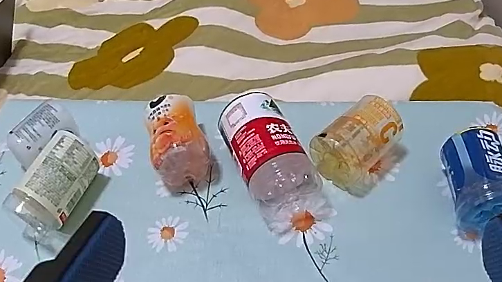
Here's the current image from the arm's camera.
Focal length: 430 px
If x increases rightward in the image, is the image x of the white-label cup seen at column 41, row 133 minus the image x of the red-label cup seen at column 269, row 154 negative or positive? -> Negative
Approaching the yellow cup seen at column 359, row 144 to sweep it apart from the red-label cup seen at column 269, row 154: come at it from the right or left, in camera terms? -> Left
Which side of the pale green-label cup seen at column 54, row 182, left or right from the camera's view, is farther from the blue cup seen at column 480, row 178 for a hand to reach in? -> Left
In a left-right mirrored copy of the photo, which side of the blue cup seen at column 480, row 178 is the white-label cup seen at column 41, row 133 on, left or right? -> Right
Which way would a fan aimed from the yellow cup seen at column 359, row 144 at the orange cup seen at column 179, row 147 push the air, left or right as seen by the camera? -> Left
